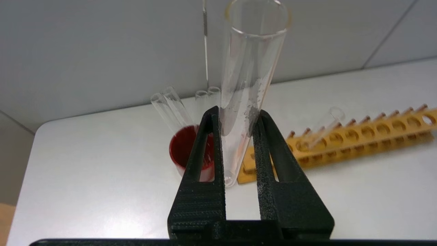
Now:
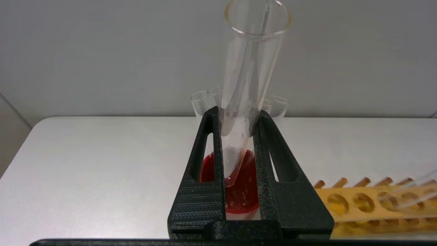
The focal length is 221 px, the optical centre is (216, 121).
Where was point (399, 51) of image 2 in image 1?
[320, 23]
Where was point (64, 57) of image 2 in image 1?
[46, 75]
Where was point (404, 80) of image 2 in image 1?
[331, 44]
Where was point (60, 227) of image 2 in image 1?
[80, 202]
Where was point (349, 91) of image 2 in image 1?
[289, 59]
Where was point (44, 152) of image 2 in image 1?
[51, 151]
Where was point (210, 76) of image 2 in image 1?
[170, 67]
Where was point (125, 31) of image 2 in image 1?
[91, 46]
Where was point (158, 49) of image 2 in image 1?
[122, 55]
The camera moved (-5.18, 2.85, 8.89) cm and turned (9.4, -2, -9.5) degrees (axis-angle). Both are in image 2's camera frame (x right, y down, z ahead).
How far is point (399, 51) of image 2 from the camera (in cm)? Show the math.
Match in image 1: (320, 23)
Lens distortion: small
Without the rotation = (320, 23) rotated by (-9.4, 2, 9.5) degrees = (335, 80)
Disparity in x = 335 - 399 = -64 px
Pixels from centre = 335 - 216 = 119 px
Depth = (focal length * move right - pixels from centre * move ahead) / disparity = (221 * (-5.18) - 119 * 8.89) / (-64) = (-1144.78 - 1057.91) / (-64) = -2202.69 / (-64) = 34.4 cm
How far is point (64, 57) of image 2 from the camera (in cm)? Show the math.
Match in image 1: (46, 75)
Lens distortion: small
Without the rotation = (46, 75) rotated by (-9.4, 2, 9.5) degrees = (69, 87)
Disparity in y = 87 - 57 = 30 px
Pixels from centre = 87 - 121 = -34 px
Depth = (focal length * move down - pixels from centre * move ahead) / disparity = (221 * 2.85 - (-34) * 8.89) / 30 = (629.85 - (-302.26)) / 30 = 932.11 / 30 = 31.1 cm
